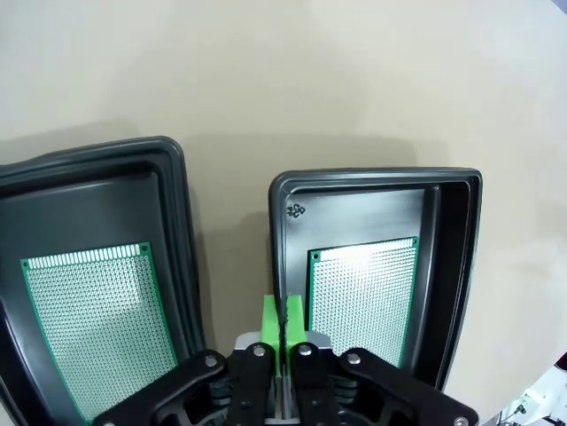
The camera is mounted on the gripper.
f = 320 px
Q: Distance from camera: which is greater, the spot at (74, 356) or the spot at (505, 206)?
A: spot at (505, 206)
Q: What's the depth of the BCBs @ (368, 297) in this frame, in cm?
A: 17.6
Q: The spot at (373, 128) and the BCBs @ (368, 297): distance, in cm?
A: 10.2
